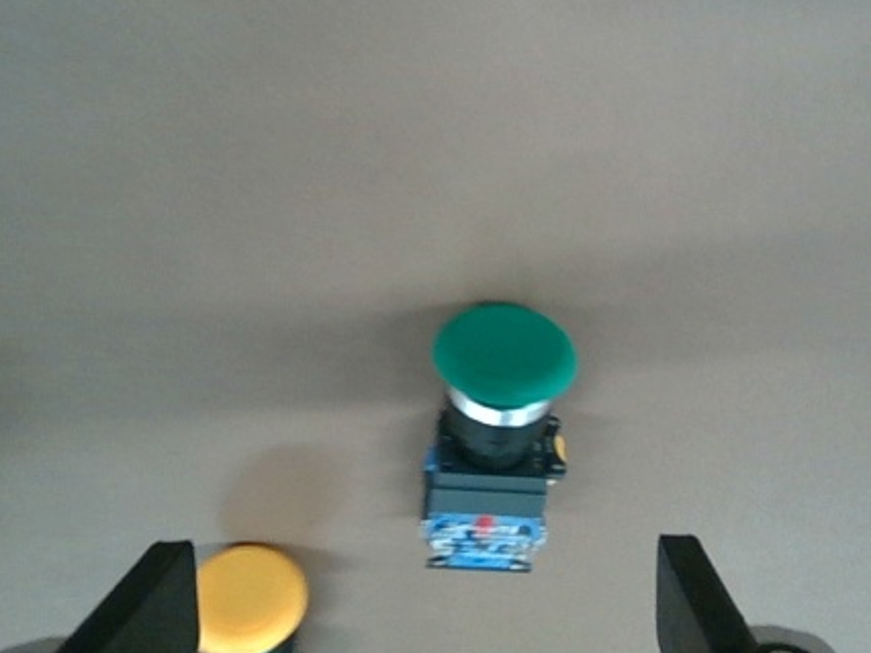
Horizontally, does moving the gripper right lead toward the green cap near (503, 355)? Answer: yes
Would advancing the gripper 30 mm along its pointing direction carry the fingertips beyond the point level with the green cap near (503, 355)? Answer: no
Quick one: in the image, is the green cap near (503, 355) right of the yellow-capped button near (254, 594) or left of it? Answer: right
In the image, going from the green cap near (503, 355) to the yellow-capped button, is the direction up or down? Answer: down
